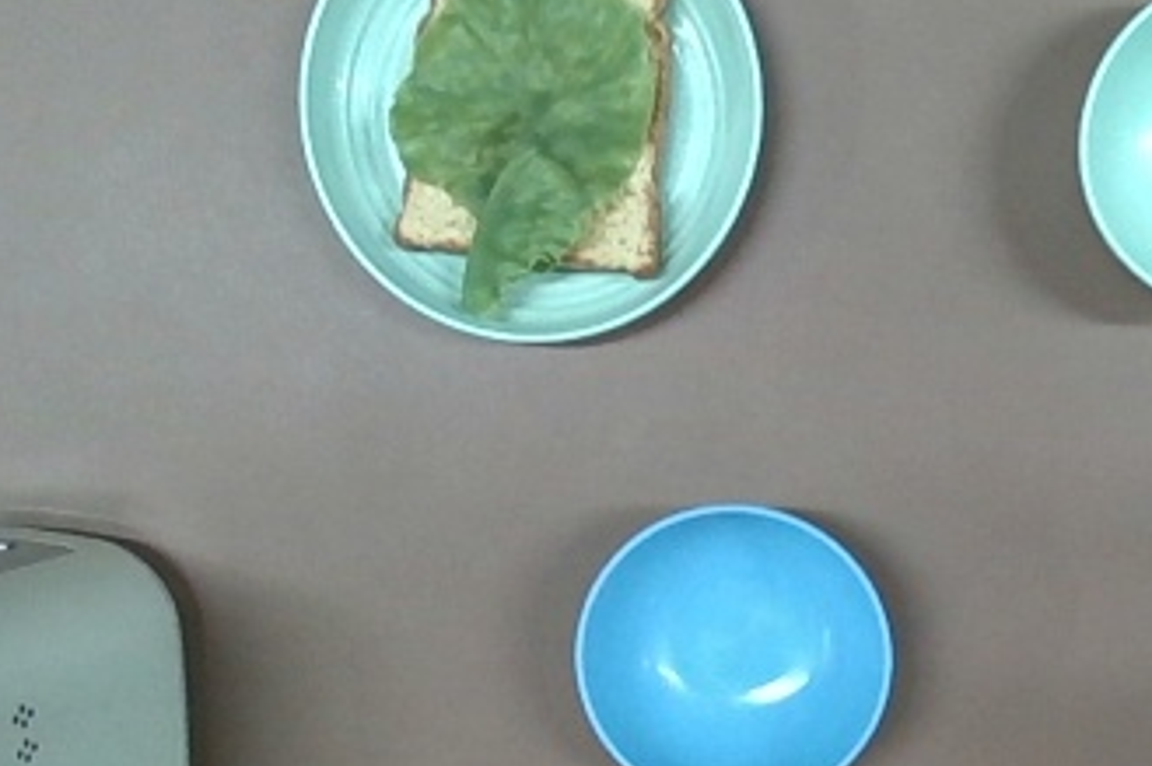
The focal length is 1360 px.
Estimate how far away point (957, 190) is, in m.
0.602
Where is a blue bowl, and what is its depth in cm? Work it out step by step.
Location: (733, 655)
Opposite edges: (576, 659), (894, 659)
Size in pixels = 894 - 576 = 318 px
Physical size ~ 13.9 cm
Depth = focal length * physical size / size in pixels = 1360 * 13.9 / 318 = 59.4 cm
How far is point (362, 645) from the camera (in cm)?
64.5
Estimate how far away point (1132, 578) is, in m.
0.626
